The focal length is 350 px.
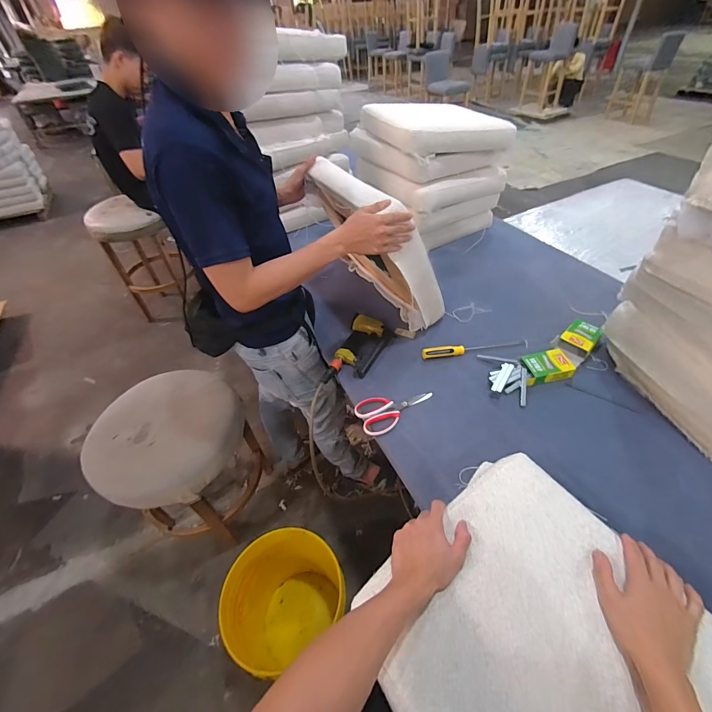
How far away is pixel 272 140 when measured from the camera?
1.396m

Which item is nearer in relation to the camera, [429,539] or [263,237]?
[429,539]

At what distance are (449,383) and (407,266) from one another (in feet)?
1.061

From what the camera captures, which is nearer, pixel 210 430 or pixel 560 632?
pixel 560 632

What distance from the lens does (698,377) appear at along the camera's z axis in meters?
0.712

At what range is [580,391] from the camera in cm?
87.3

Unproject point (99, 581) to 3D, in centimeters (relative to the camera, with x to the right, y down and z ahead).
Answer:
(-98.9, 86.6, 141.3)

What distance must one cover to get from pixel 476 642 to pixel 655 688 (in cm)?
20.0

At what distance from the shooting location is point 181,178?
581 millimetres

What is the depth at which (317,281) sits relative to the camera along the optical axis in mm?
1271

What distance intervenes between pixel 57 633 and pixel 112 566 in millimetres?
225

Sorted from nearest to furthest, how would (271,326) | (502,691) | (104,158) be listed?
(502,691) → (271,326) → (104,158)

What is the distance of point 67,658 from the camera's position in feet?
4.154

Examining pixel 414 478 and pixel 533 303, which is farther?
pixel 533 303

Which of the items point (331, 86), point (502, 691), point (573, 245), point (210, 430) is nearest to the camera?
point (502, 691)

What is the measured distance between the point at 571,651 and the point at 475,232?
56.15 inches

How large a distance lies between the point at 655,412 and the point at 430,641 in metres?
0.712

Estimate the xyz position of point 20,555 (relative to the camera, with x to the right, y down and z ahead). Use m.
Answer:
(-1.368, 0.809, 1.499)

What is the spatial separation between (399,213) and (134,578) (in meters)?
1.661

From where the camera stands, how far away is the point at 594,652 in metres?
0.472

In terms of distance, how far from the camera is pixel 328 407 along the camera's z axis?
1.177m

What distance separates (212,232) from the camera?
24.78 inches

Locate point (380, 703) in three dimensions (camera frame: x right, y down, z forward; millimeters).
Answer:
(33, 468, 492)
